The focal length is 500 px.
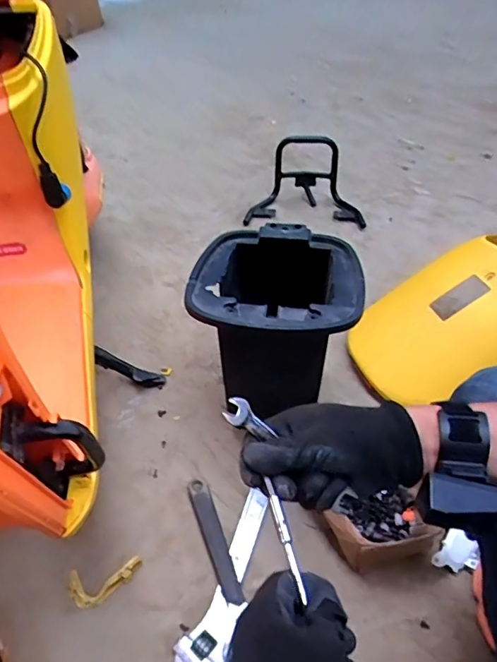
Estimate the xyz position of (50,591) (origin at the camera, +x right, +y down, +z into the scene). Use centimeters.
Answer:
(-29.3, 38.6, 73.6)

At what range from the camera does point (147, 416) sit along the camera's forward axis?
96.3 cm

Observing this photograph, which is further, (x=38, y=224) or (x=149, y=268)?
(x=149, y=268)

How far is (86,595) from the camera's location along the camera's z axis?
713 millimetres

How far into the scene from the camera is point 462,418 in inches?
14.90

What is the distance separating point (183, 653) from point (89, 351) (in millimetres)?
462

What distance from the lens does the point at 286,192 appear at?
1.480m

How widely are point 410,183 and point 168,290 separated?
0.889 metres

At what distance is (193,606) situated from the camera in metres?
0.721

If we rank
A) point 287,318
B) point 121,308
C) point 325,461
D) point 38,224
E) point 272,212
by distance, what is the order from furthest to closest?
point 272,212 → point 121,308 → point 38,224 → point 287,318 → point 325,461

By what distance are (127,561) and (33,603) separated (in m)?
0.140

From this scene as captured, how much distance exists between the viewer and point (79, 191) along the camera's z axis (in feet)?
2.989

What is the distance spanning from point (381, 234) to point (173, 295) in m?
0.600

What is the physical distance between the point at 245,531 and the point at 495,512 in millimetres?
492

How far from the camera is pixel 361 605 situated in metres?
0.723

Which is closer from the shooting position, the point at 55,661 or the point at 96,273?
the point at 55,661

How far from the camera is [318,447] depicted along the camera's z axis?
374 millimetres

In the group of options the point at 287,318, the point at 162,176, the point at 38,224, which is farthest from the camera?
the point at 162,176

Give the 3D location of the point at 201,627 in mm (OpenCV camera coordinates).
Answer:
(-66, 415, 695)

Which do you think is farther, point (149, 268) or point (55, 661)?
point (149, 268)

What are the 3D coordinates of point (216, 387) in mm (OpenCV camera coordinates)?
(-65, 113, 1002)

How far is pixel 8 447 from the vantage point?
1.462ft

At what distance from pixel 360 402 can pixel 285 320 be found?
0.418 m
